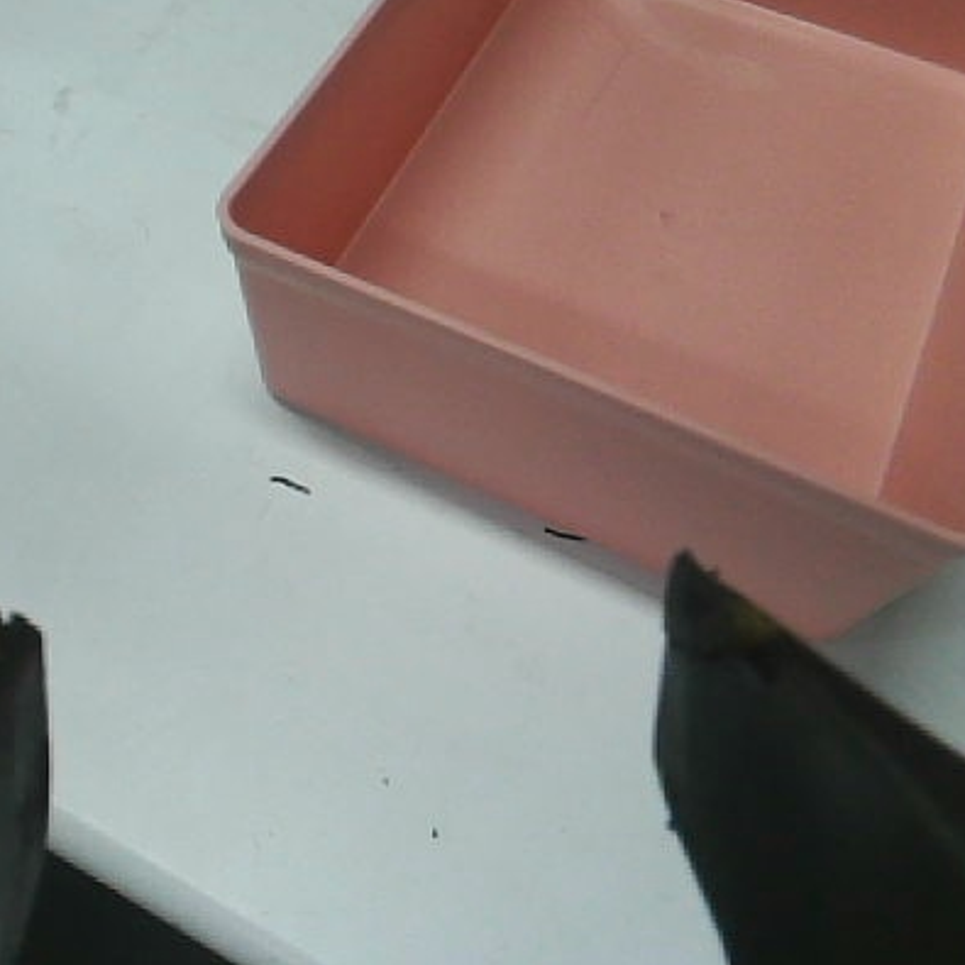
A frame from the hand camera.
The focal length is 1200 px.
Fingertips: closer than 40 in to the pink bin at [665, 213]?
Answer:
yes
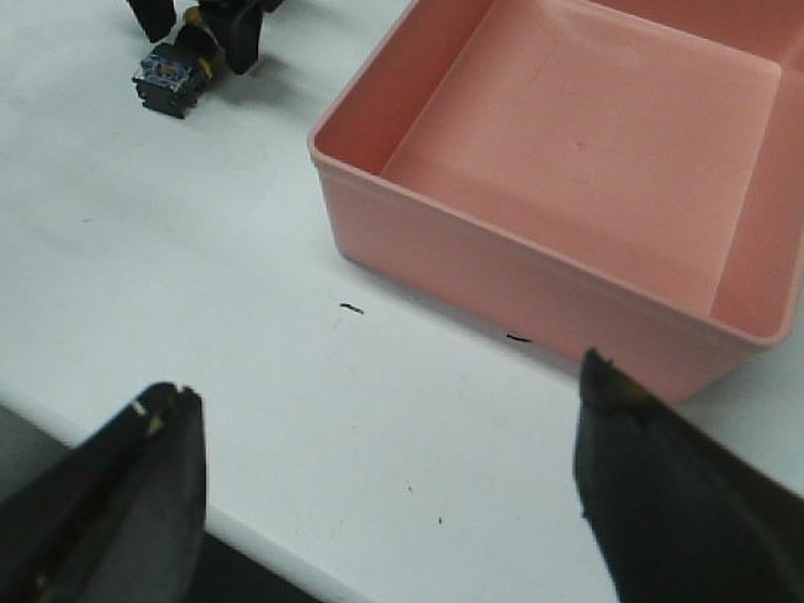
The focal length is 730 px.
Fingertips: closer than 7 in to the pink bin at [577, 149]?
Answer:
no
